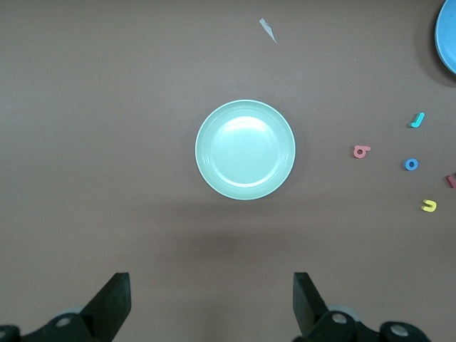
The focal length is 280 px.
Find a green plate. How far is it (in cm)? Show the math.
Pixel: (244, 146)
Endpoints: (195, 149), (295, 149)
Span in the image = 295 − 195 = 100 px
Physical span ≈ 19.7 cm
Depth = focal length × physical span ÷ span in the image = 280 × 19.7 ÷ 100 = 55.2 cm
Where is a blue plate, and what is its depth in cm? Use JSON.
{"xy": [444, 26], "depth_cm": 52.4}
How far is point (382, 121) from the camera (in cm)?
55.7
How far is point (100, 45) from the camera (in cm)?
55.1
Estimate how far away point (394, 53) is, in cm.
54.0
